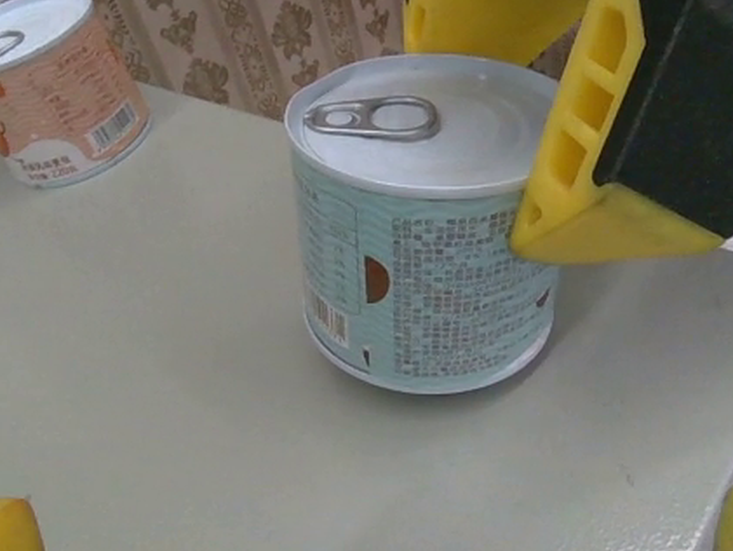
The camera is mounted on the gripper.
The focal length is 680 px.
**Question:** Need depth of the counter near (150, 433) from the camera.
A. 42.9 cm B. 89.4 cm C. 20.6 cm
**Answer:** C. 20.6 cm

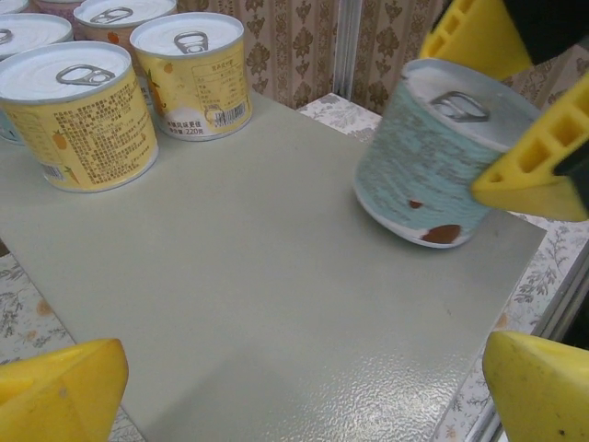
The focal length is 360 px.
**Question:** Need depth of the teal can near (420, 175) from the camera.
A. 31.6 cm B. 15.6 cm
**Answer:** B. 15.6 cm

